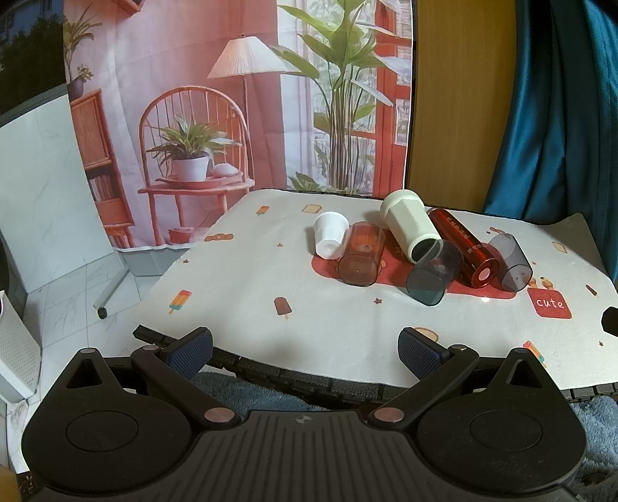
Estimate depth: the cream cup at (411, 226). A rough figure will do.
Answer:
Somewhere near 18 inches.
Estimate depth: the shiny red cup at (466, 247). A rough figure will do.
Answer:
Somewhere near 17 inches.
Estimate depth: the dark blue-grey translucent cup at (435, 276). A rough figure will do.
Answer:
Somewhere near 15 inches.
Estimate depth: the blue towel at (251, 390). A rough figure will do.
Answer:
Somewhere near 12 inches.
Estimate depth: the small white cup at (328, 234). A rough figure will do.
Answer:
Somewhere near 19 inches.
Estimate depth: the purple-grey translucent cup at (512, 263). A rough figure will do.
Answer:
Somewhere near 15 inches.
